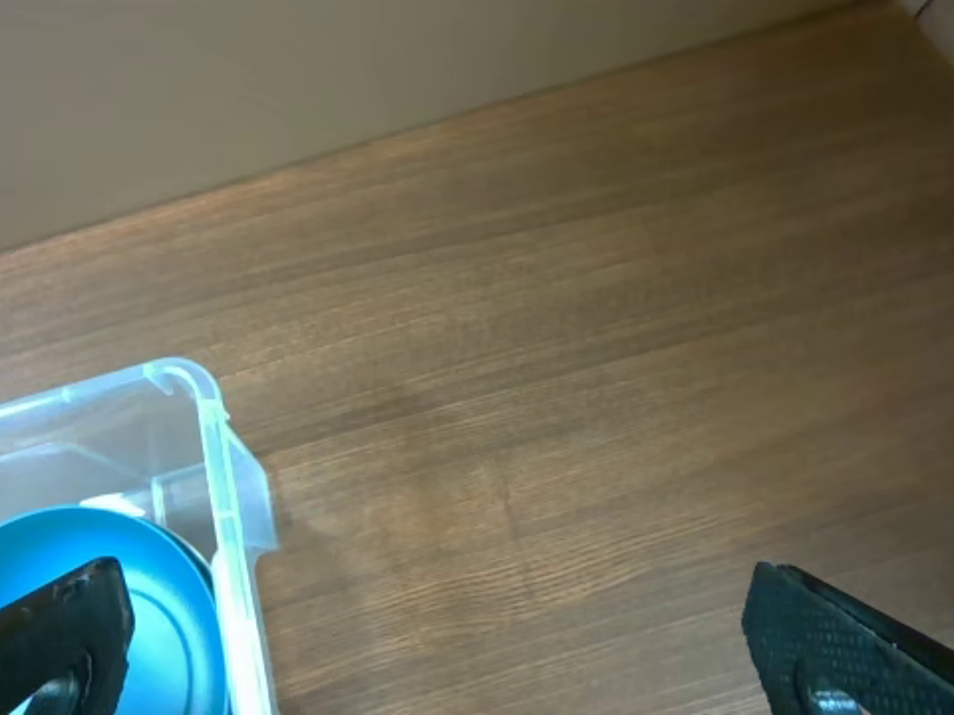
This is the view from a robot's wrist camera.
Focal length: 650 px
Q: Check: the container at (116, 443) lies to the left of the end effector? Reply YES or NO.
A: YES.
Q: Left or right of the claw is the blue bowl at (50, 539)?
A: Relative to the end effector, the blue bowl at (50, 539) falls on the left.
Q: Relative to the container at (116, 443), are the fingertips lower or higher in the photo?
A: The fingertips are lower in the photo.
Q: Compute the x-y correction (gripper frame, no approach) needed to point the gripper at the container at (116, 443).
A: The in-plane displacement from the gripper axis to the container at (116, 443) amounts to 19.6 cm left and 12.9 cm down.
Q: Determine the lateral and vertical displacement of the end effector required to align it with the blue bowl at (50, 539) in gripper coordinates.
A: To center the blue bowl at (50, 539) on the tool axis, the gripper moves 23.4 cm left and 17.9 cm down.
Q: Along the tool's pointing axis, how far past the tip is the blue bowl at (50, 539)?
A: In the pointing direction, the distance still to close between the jaws and the blue bowl at (50, 539) is 21.9 cm.
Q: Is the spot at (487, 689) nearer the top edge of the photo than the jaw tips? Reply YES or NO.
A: NO.
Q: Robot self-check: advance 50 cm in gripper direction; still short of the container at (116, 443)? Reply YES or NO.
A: NO.
